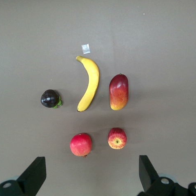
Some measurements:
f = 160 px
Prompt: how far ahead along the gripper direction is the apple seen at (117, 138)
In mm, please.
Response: about 370mm

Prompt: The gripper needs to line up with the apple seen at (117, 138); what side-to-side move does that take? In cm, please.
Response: 5.8cm right

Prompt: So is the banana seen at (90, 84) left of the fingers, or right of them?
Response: left

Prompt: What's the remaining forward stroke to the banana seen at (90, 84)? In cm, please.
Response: about 36.8cm

